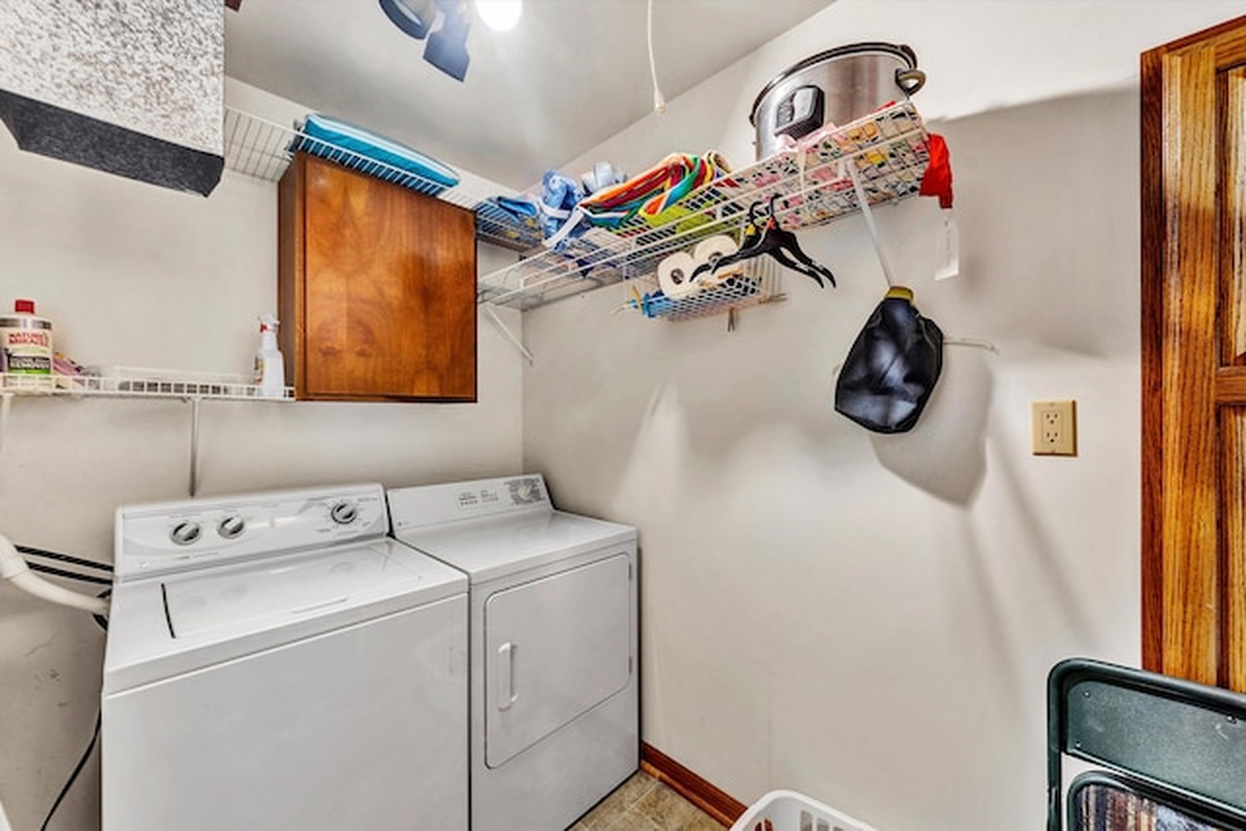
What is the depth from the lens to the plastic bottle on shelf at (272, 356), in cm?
155.8
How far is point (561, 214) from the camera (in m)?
1.50
